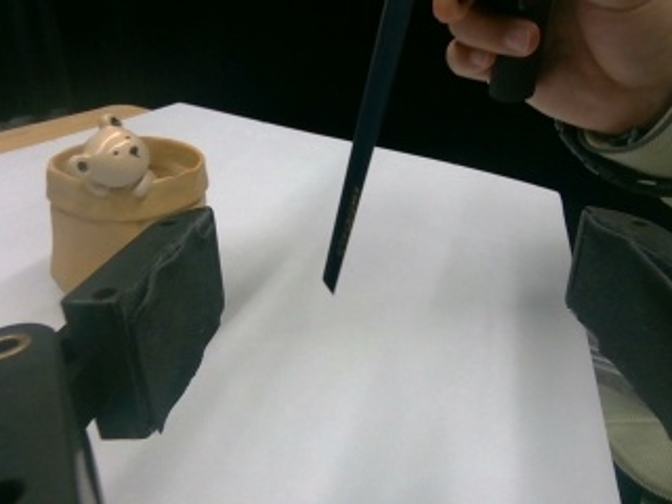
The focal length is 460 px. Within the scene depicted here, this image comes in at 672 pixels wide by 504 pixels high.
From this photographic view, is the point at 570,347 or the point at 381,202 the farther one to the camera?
the point at 381,202

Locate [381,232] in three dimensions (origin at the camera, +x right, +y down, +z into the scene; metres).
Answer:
(0.038, -0.016, 0.376)

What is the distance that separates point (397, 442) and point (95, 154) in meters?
0.185

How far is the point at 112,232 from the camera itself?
22.8 cm

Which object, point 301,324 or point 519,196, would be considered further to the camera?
point 519,196

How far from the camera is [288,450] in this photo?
0.650 feet

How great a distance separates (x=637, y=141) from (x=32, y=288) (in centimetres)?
35.2

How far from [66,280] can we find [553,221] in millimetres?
400

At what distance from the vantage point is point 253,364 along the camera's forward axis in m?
0.239

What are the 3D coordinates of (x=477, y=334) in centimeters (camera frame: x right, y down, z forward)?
(8.8, 5.1, 27.6)

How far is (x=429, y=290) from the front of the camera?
0.310 metres

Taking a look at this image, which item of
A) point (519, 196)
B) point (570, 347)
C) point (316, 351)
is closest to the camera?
point (316, 351)

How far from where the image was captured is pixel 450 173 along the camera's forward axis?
0.514 m

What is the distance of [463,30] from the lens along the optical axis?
223 mm

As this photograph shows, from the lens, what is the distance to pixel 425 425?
0.707 ft

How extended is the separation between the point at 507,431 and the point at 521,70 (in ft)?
0.598

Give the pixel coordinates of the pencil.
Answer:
[362, 158]

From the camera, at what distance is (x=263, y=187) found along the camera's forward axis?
0.426 meters
